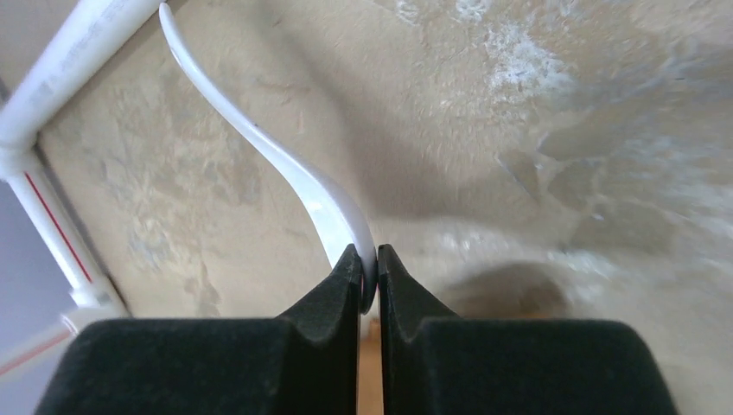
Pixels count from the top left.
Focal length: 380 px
The distance between the lens and the spot at <597, 81> is 11.5 centimetres.
Comparing how far the spot at <175, 264> and the spot at <135, 29> are from the camera, the farther is the spot at <175, 264>.
The spot at <197, 256> has a depth from the camera of 27.9 centimetres.
From where the picture was taken, the spot at <530, 49> is about 12.1 centimetres away.
The range from the camera to the spot at <57, 316> is 47.9 centimetres.
The camera is separated from the spot at <176, 312> by 33.6 centimetres.
